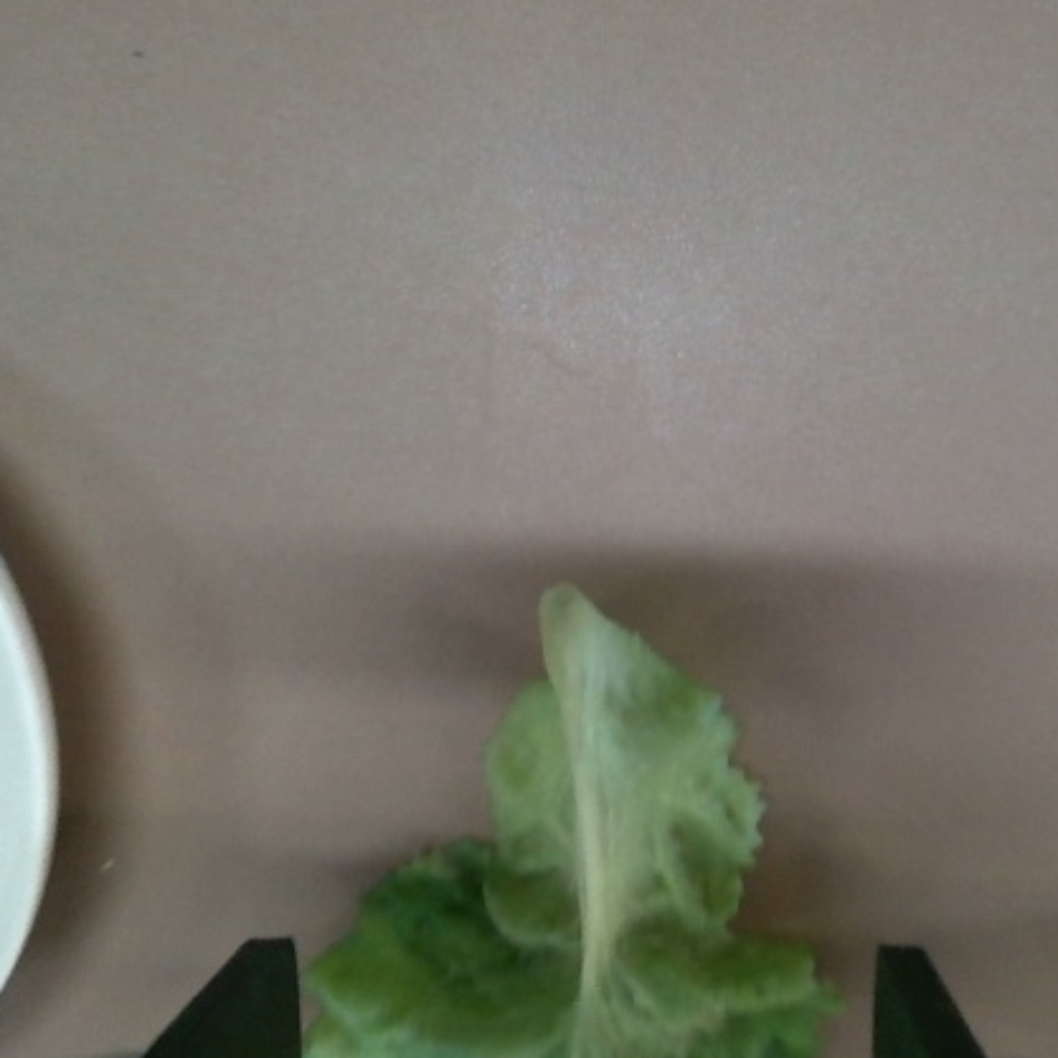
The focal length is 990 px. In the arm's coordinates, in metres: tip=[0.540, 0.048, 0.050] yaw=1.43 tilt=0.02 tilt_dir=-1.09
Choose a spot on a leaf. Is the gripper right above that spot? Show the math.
Leaf: at (579, 1016)
Spot straight below the gripper: (609, 882)
Offset right in the image ≈ -0.007 m
Offset up in the image ≈ -0.031 m
Image right, in the arm's axes = (cos(yaw), sin(yaw)) = (cos(1.43), sin(1.43)) = (0.140, 0.990)
Image up, in the arm's axes = (-sin(yaw), cos(yaw)) = (-0.990, 0.140)
Move = offset right × image right + offset up × image up = -0.007 × (0.140, 0.990) + (-0.031) × (-0.990, 0.140) = (0.030, -0.011) m
New position = tip + move = (0.540, 0.048) + (0.030, -0.011) = (0.570, 0.037) m
Distance to move = √(0.030² + (-0.011)²) = 0.032 m
Lined up (within 0.02 m)? 0.032 ≥ 0.02, so no
